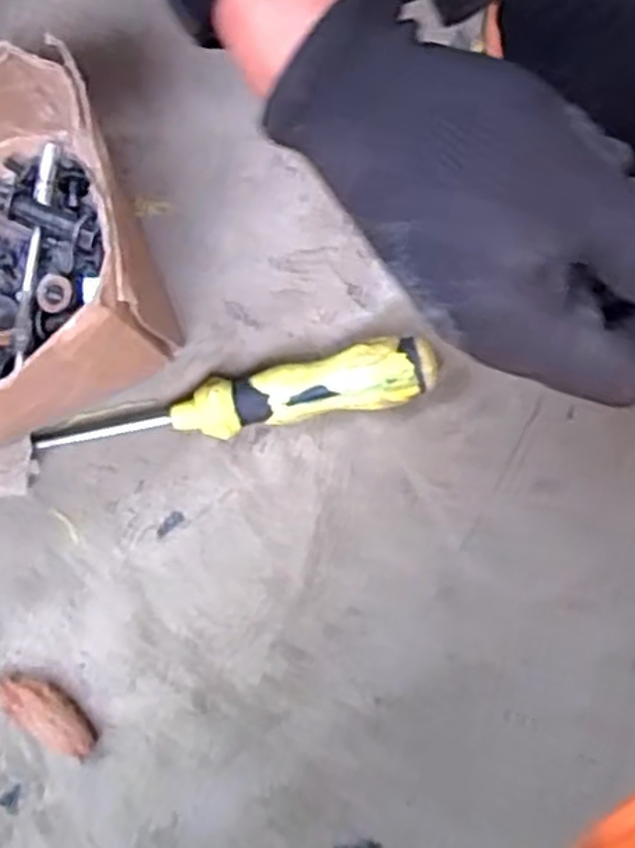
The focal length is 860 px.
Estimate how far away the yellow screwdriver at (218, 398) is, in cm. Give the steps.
Edges: (35, 449), (436, 355)
Physical span parallel to the image plane ≈ 18.9 cm
Span in the image = √((436 − 35)² + (449 − 355)²) = 412 px
Distance from the camera = focal length × physical span ÷ span in the image = 860 × 18.9 ÷ 412 = 39.5 cm
